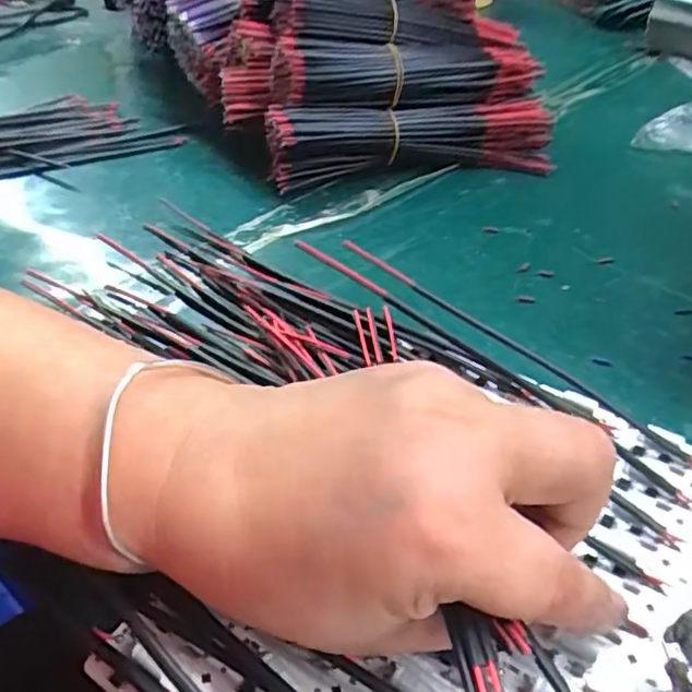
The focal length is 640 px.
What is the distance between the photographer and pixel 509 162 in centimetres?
45.0

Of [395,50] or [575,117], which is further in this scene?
[575,117]

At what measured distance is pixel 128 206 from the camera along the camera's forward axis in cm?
42.3

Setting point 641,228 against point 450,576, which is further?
point 641,228

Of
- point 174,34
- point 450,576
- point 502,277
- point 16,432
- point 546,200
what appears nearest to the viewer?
point 450,576

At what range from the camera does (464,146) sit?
1.455ft

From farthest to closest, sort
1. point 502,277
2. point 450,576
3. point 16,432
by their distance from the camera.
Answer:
point 502,277, point 16,432, point 450,576

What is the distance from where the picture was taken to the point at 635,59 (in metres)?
0.61

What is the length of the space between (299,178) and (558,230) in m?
0.17

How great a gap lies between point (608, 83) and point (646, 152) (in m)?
0.14

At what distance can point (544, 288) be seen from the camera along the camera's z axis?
1.135 feet

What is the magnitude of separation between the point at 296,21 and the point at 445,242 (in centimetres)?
18.3

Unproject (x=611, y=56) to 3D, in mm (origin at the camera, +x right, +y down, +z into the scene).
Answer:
(260, -283, 621)

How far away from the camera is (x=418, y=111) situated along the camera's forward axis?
1.427 ft

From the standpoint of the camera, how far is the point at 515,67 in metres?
0.45

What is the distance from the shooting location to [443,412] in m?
0.16

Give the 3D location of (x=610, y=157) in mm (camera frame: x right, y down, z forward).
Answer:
(189, -134, 453)

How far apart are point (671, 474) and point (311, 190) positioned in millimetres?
278

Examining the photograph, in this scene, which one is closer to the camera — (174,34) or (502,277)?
(502,277)

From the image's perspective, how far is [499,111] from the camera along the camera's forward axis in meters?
0.45

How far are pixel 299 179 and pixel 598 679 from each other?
33.0cm

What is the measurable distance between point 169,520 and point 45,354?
71 mm

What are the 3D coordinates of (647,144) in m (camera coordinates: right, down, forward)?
(0.222, -0.148, 0.466)
